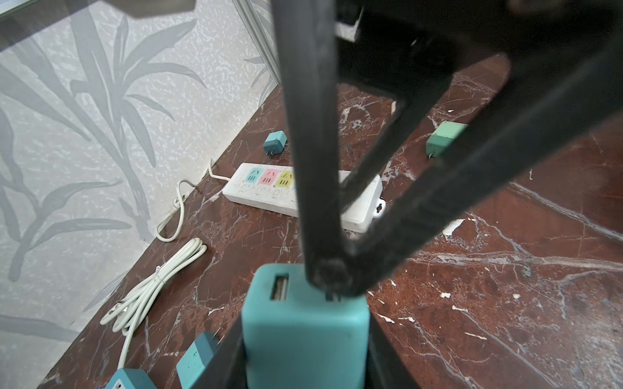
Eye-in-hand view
### Is the spot at pixel (434, 282) or is the spot at pixel (344, 135) the farther one from the camera?
A) the spot at pixel (344, 135) B) the spot at pixel (434, 282)
A) the spot at pixel (344, 135)

### Report the depth value at the spot at pixel (90, 69).
A) 20 cm B) 42 cm
B) 42 cm

### What's the z-distance of the spot at pixel (126, 50) from the camera?
A) 23 cm B) 46 cm
B) 46 cm

### Can you tell how far the spot at pixel (279, 253) is from the camera?
A) 33 cm B) 23 cm
A) 33 cm

### Tell me the distance between the spot at pixel (344, 135) and the spot at pixel (434, 282).
A) 48 cm B) 29 cm
B) 29 cm

